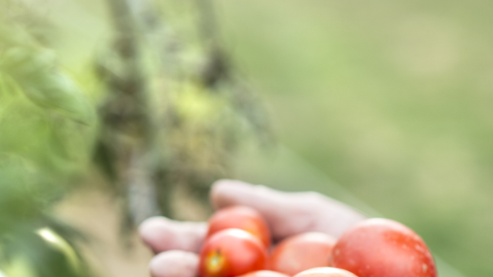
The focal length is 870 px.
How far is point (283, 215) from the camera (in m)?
0.60
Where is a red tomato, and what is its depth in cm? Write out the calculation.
Position in the image: (387, 256)
Edges: (340, 238), (437, 276)
Apparent size = √((437 − 340)² + (276 − 238)²) = 104 px
Actual size ≈ 5.6 cm
Depth = focal length × actual size / apparent size = 870 × 5.6 / 104 = 46.8 cm
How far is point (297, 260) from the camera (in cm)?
51.4
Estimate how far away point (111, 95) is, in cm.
65.1
